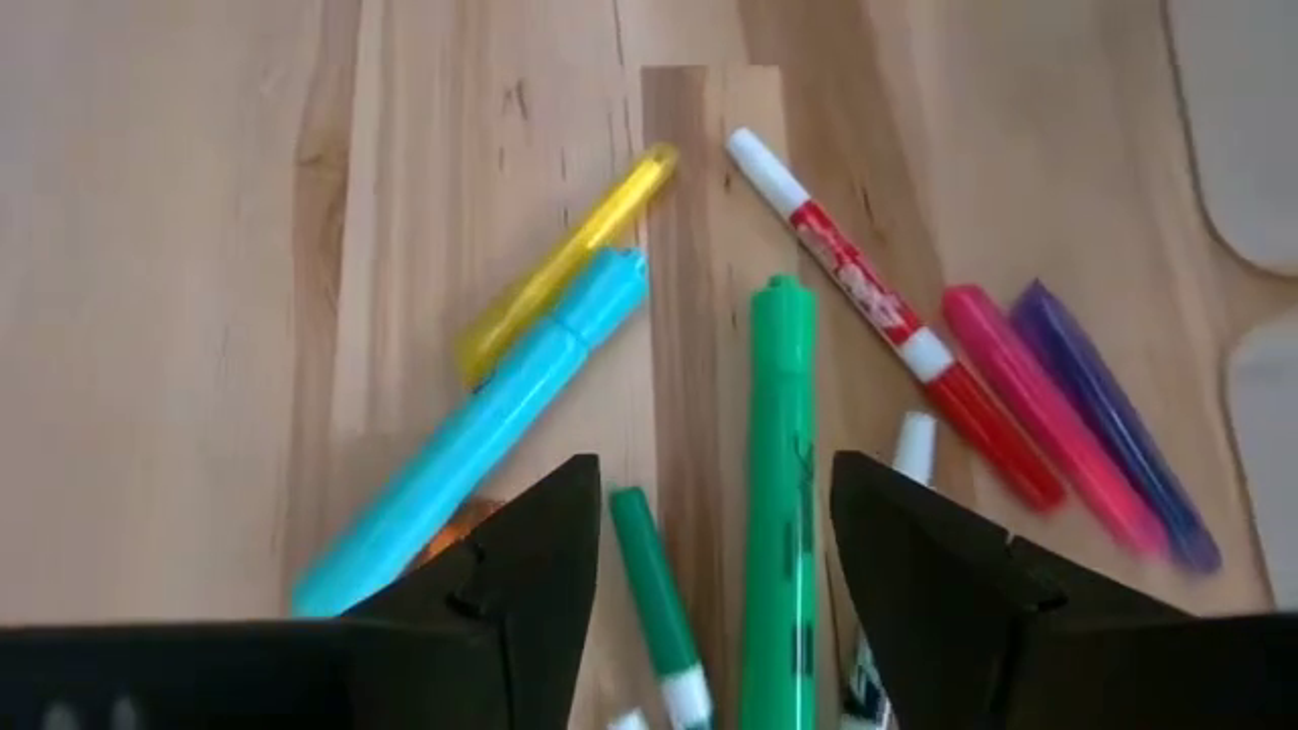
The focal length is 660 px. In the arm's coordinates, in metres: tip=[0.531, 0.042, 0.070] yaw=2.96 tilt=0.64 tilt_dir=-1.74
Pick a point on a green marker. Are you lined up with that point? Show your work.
Green marker: at (781, 487)
Where the gripper would land if lowered vertically: (702, 507)
Gap right in the image ≈ 0.019 m
Gap up in the image ≈ 0.004 m
Image right, in the arm's axes = (cos(yaw), sin(yaw)) = (cos(2.96), sin(2.96)) = (-0.984, 0.181)
Image up, in the arm's axes = (-sin(yaw), cos(yaw)) = (-0.181, -0.984)
Move = gap right × image right + gap up × image up = 0.019 × (-0.984, 0.181) + 0.004 × (-0.181, -0.984) = (-0.019, 0.000) m
New position = tip + move = (0.531, 0.042) + (-0.019, 0.000) = (0.512, 0.042) m
Distance to move = √((-0.019)² + 0.000²) = 0.019 m
Lined up (within 0.02 m)? 0.019 < 0.02, so yes
